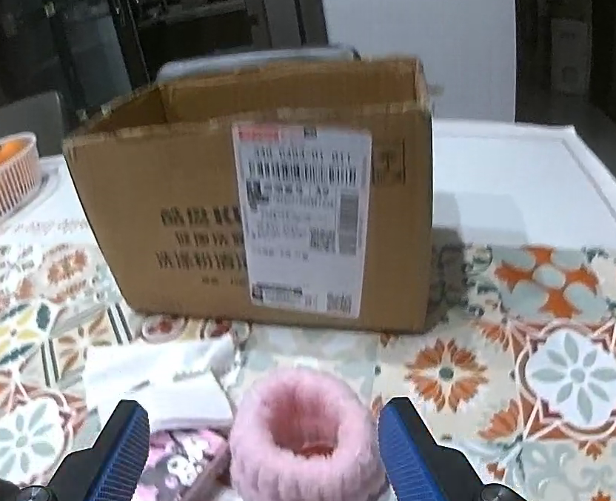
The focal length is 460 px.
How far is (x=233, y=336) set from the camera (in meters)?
0.317

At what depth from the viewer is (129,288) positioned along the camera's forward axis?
0.328m

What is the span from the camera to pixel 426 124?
214mm

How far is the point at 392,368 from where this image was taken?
0.277m

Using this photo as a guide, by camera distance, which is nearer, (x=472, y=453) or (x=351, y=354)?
(x=472, y=453)

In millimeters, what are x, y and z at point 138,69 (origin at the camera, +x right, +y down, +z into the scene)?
(-623, -700, 1554)

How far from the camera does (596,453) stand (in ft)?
0.666

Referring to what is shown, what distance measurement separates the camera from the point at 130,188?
0.884 ft

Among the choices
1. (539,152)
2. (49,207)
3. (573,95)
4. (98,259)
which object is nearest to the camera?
(98,259)

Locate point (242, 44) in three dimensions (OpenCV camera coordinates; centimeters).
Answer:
(-46.0, -155.7, 317.8)

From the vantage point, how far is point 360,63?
0.334 m

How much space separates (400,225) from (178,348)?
0.163 m

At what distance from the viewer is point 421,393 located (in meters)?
0.258

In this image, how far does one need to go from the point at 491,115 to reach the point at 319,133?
1.334 m

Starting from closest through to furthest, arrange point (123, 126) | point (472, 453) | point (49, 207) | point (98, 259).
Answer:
point (472, 453), point (123, 126), point (98, 259), point (49, 207)

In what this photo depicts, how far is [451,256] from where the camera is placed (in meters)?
0.362

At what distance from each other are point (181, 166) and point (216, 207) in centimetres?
3.2

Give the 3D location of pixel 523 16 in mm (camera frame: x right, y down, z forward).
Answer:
(1644, -1759, 2827)

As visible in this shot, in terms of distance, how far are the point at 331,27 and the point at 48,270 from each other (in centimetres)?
117.4

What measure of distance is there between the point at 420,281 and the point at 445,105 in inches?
49.76

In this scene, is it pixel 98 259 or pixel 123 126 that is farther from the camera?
pixel 98 259

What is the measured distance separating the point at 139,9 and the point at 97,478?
156.98 inches

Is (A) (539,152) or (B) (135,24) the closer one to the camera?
(A) (539,152)
